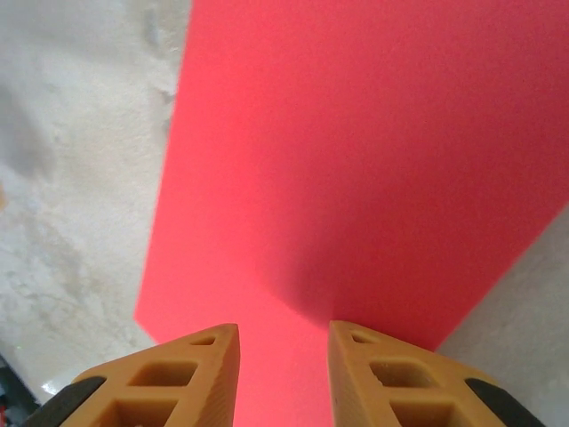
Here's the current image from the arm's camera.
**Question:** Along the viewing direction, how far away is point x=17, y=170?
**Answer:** From where the picture was taken, point x=17, y=170 is about 0.206 m away.

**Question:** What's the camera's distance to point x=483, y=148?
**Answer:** The scene depth at point x=483, y=148 is 0.069 m.

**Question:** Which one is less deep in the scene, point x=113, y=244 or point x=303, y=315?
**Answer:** Out of point x=113, y=244 and point x=303, y=315, closest to the camera is point x=303, y=315.

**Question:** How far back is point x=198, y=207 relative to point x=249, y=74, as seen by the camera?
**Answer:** The depth offset of point x=198, y=207 relative to point x=249, y=74 is 0.026 m.

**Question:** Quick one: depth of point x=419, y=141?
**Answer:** Measured from the camera, point x=419, y=141 is 0.075 m away.

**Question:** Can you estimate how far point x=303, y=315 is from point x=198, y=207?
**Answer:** The distance of point x=198, y=207 from point x=303, y=315 is about 0.050 m.

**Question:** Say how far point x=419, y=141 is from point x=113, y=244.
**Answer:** Point x=419, y=141 and point x=113, y=244 are 0.146 m apart.

